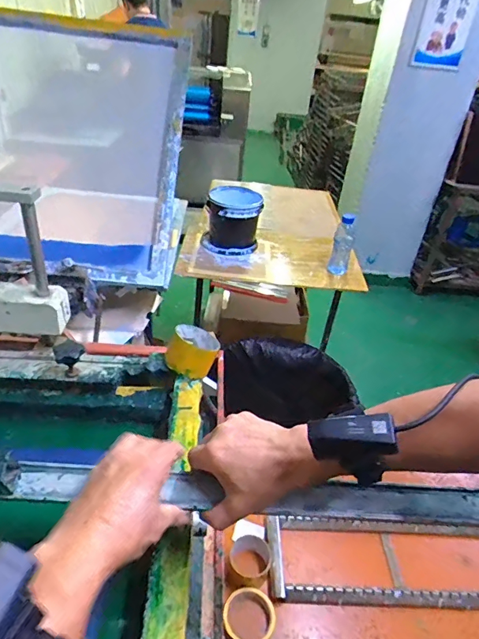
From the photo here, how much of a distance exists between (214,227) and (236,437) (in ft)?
4.222

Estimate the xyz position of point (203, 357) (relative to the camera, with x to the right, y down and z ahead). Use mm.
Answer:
(-60, 63, 716)

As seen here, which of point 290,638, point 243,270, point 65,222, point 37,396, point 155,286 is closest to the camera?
point 37,396

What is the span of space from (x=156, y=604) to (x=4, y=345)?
1.728 ft

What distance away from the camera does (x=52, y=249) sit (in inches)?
50.79

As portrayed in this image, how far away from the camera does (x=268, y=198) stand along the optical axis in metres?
1.994

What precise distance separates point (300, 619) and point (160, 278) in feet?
2.971

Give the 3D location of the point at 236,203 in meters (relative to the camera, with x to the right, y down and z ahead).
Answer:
(-0.009, -0.418, 1.558)

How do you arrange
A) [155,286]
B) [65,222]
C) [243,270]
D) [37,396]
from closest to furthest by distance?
[37,396]
[155,286]
[243,270]
[65,222]

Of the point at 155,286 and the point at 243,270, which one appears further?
the point at 243,270

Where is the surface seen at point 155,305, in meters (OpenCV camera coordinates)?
(-0.312, -0.050, 1.598)

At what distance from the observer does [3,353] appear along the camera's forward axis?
754 mm

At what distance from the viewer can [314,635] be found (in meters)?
0.777

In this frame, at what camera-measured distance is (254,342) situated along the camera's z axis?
1.601 m

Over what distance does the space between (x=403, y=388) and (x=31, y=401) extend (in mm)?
2198

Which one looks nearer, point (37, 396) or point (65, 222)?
point (37, 396)

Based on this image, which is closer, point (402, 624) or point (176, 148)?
point (402, 624)

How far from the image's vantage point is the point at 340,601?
820 mm

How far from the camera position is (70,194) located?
6.823 ft

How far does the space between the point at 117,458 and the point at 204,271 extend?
3.798ft

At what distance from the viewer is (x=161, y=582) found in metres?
0.455

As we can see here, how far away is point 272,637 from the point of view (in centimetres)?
76.6

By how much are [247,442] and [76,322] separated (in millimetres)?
1182
